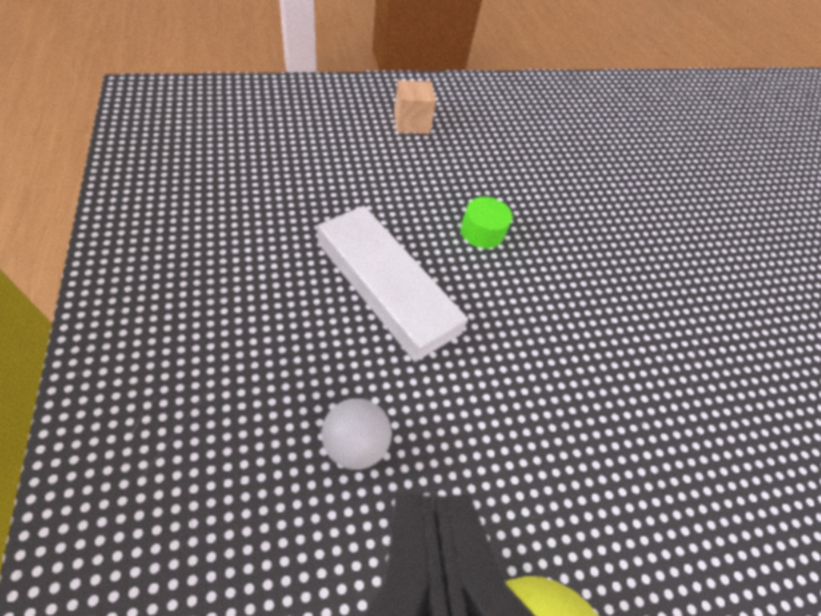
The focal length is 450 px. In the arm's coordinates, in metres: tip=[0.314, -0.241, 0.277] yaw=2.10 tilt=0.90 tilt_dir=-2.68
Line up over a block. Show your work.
Block: at (392, 282)
Where the gripper would land if lowered vertically: (369, 579)
Error right in the image: about 0.009 m
Error up in the image: about 0.199 m
Image right, in the arm's axes = (cos(yaw), sin(yaw)) = (cos(2.10), sin(2.10)) = (-0.505, 0.863)
Image up, in the arm's axes = (-sin(yaw), cos(yaw)) = (-0.863, -0.505)
Move = error right * image right + error up * image up = 0.009 * (-0.505, 0.863) + 0.199 * (-0.863, -0.505) = (-0.176, -0.093) m
New position = tip + move = (0.314, -0.241) + (-0.176, -0.093) = (0.138, -0.334) m
Distance to move = sqrt((-0.176)^2 + (-0.093)^2) = 0.199 m
Already lined up (within 0.02 m)? 0.199 >= 0.02, so no
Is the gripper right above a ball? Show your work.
Ball: at (356, 433)
Where the gripper would land if lowered vertically: (369, 579)
Error right in the image: about -0.013 m
Error up in the image: about 0.071 m
Image right, in the arm's axes = (cos(yaw), sin(yaw)) = (cos(2.10), sin(2.10)) = (-0.505, 0.863)
Image up, in the arm's axes = (-sin(yaw), cos(yaw)) = (-0.863, -0.505)
Move = error right * image right + error up * image up = -0.013 * (-0.505, 0.863) + 0.071 * (-0.863, -0.505) = (-0.055, -0.047) m
New position = tip + move = (0.314, -0.241) + (-0.055, -0.047) = (0.259, -0.288) m
Distance to move = sqrt((-0.055)^2 + (-0.047)^2) = 0.072 m
Lined up (within 0.02 m)? 0.072 >= 0.02, so no
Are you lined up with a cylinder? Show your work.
Cylinder: at (486, 222)
Where the gripper would land if lowered vertically: (369, 579)
Error right in the image: about 0.088 m
Error up in the image: about 0.272 m
Image right, in the arm's axes = (cos(yaw), sin(yaw)) = (cos(2.10), sin(2.10)) = (-0.505, 0.863)
Image up, in the arm's axes = (-sin(yaw), cos(yaw)) = (-0.863, -0.505)
Move = error right * image right + error up * image up = 0.088 * (-0.505, 0.863) + 0.272 * (-0.863, -0.505) = (-0.279, -0.061) m
New position = tip + move = (0.314, -0.241) + (-0.279, -0.061) = (0.035, -0.302) m
Distance to move = sqrt((-0.279)^2 + (-0.061)^2) = 0.286 m
Lined up (within 0.02 m)? 0.286 >= 0.02, so no
